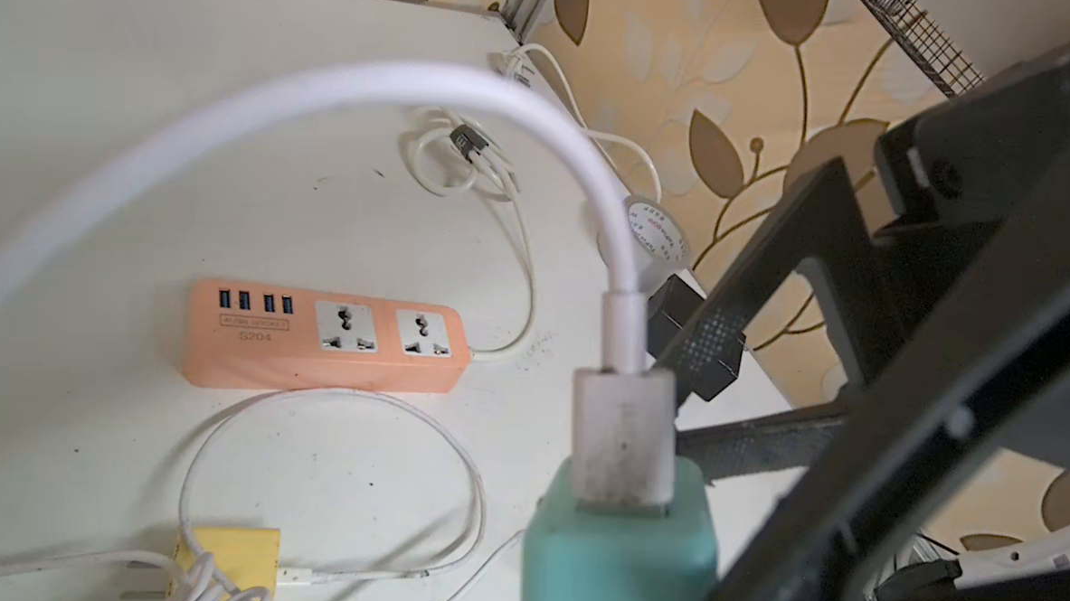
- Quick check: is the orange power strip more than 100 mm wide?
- No
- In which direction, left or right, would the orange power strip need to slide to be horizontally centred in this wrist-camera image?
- Right
